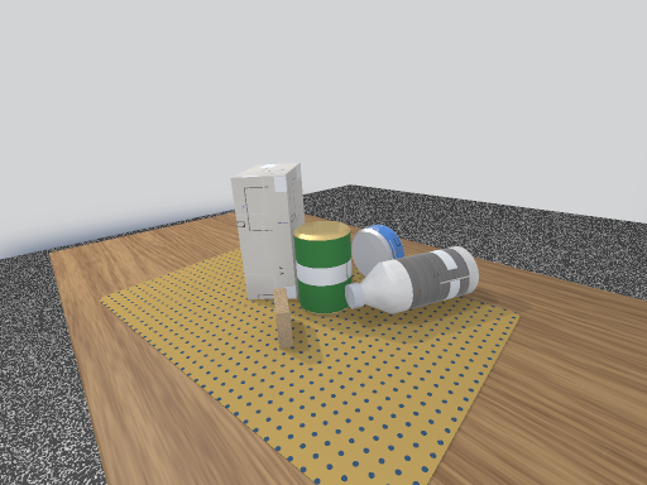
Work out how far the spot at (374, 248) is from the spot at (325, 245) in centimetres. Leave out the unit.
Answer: 12.1
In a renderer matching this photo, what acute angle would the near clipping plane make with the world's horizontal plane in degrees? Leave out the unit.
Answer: 71
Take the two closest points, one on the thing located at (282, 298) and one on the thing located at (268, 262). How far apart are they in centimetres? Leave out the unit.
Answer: 5.2
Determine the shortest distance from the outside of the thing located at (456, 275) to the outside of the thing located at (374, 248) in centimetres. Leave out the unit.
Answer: 1.5
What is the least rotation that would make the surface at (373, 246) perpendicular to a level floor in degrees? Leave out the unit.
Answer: 0
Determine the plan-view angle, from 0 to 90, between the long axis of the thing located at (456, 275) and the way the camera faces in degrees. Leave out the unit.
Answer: 70
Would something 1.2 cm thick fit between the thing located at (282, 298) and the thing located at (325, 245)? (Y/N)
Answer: Y
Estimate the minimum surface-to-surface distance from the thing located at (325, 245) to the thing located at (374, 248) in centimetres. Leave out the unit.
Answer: 5.5
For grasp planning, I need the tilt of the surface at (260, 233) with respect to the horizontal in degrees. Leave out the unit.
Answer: 90
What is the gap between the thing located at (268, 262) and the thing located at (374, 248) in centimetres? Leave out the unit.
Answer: 8.1
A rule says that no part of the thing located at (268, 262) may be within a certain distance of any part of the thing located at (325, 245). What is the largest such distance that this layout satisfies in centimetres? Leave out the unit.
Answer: 0.8
